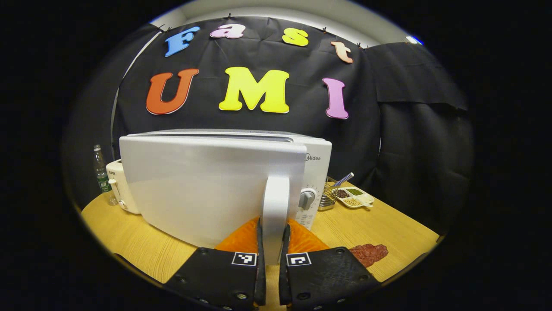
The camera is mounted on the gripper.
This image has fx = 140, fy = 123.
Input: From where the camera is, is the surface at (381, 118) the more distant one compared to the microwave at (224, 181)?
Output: Yep
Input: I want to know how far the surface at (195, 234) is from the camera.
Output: 13.9 cm
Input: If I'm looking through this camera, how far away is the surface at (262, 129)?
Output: 63.0 cm
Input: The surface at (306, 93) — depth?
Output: 63.7 cm
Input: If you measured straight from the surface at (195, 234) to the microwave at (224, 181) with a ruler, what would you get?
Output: 11.9 cm
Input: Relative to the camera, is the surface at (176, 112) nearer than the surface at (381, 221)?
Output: Nope
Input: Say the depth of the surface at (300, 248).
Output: 7.3 cm
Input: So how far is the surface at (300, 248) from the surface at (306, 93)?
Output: 73.6 cm
